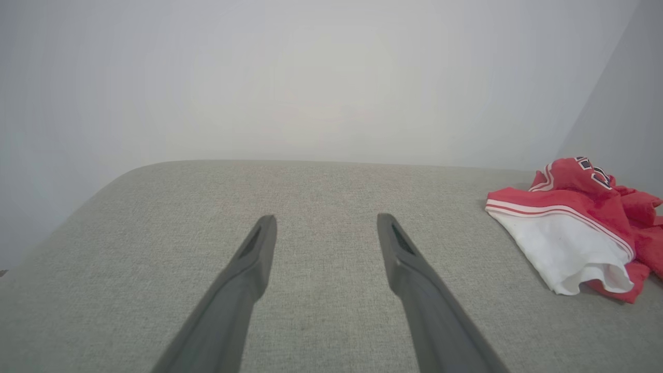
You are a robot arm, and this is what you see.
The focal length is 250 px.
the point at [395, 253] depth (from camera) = 3 inches.
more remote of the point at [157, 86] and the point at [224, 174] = The point at [157, 86].
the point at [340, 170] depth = 16 inches.
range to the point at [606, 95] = 24 inches.
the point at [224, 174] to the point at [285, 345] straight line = 11 inches.
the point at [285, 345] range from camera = 8 inches.
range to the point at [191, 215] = 12 inches.
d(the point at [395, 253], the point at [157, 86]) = 24 inches.
